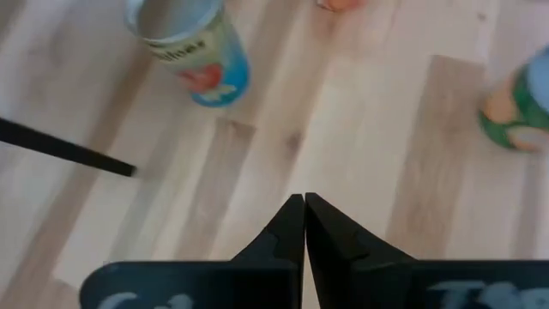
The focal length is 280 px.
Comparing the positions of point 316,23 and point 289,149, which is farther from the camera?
point 316,23

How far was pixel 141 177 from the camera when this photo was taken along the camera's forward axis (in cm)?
25.9

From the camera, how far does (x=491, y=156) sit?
22.8 cm

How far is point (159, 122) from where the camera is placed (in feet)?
0.886

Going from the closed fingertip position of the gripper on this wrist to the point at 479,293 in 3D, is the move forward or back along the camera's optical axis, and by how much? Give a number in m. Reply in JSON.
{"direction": "back", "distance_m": 0.074}

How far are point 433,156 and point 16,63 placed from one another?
1.447ft

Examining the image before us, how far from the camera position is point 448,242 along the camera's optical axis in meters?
0.218

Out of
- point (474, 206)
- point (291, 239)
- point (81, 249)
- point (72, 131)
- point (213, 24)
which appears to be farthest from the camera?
point (72, 131)

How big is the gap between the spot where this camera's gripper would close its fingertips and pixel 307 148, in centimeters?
14.2

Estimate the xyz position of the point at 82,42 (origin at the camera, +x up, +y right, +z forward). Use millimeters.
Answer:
(127, -215, 304)

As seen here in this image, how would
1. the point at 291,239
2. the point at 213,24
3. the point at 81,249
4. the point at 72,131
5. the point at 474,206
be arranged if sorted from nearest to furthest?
the point at 291,239, the point at 213,24, the point at 474,206, the point at 81,249, the point at 72,131

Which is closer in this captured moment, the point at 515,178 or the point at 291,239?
the point at 291,239

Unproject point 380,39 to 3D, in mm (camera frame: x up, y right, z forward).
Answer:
(112, 99, 263)

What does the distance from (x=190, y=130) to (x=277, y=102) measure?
0.286 feet

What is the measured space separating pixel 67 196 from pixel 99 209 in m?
0.038

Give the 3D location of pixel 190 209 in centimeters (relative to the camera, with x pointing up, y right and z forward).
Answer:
(-4.6, -7.8, 24.7)

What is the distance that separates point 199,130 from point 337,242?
0.220 m

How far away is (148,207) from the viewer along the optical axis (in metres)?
0.252

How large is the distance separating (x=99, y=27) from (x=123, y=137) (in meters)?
0.138

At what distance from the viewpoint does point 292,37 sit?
275 millimetres

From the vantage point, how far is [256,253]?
2.41 inches

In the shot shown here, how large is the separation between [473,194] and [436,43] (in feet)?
0.460

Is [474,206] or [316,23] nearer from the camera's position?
[474,206]

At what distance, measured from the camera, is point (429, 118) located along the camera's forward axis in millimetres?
241

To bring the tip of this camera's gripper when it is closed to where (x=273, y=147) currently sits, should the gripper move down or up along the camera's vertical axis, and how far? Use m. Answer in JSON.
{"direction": "up", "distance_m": 0.028}

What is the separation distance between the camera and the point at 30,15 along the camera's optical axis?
0.321 meters

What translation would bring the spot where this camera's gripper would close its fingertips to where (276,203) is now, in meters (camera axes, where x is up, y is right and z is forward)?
(-0.021, -0.010, 0.130)
